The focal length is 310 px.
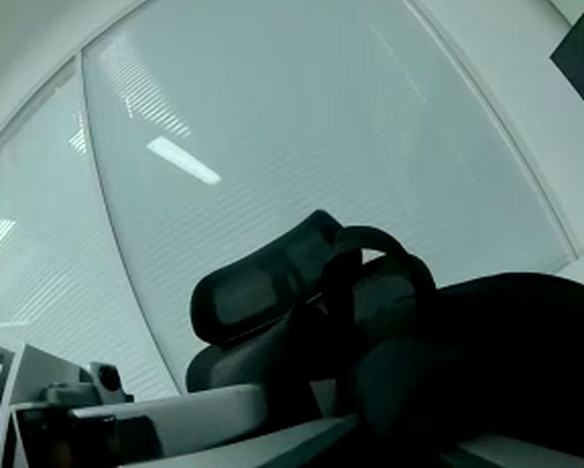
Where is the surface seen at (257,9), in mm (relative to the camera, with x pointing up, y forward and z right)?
(829, 1044, -163)

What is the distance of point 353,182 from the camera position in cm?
84.2

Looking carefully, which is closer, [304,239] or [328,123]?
[304,239]

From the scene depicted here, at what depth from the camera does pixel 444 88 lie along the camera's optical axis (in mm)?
809

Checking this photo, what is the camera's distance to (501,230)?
2.313ft

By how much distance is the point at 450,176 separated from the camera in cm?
76.7

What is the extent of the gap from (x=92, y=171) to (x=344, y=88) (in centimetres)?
95.2

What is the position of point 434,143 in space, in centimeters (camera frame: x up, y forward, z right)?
(26.7, 79.4, 39.2)

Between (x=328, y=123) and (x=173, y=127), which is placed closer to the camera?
(x=328, y=123)

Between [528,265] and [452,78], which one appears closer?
[528,265]

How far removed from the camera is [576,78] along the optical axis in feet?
1.525

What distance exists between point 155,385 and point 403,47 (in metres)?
1.326

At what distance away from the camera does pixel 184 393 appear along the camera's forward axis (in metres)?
0.889

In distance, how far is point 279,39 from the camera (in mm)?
989

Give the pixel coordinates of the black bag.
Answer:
(534, 348)

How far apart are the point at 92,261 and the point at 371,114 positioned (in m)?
1.050

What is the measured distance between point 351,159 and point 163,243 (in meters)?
0.627

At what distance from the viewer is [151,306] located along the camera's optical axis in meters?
0.963
